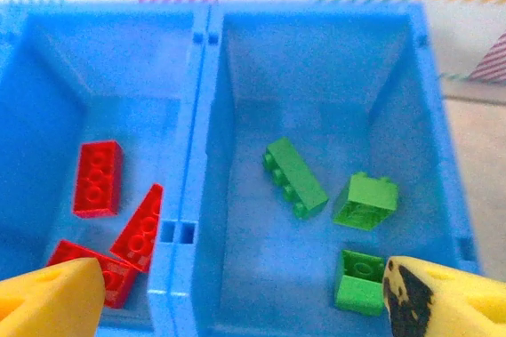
If paint floods the photo upward from the bottom, does the red lego at <98, 179> stay clear of it longer than the green brick at <361, 271>? Answer in JSON. -> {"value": "yes"}
After a pan to centre the red lego at <98, 179> that stops halfway, on which side of centre does the red lego at <98, 179> remain, right or left? Answer in JSON. -> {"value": "left"}
A stop to keep the red lego at <98, 179> from being dragged toward the gripper should go on which side of the red lego at <98, 179>, right or left, in the camera's view? Answer in JSON. -> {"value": "right"}
Is the green lego at <292, 174> in the direction the gripper goes when it moves left in the camera image? Answer in JSON. -> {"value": "no"}
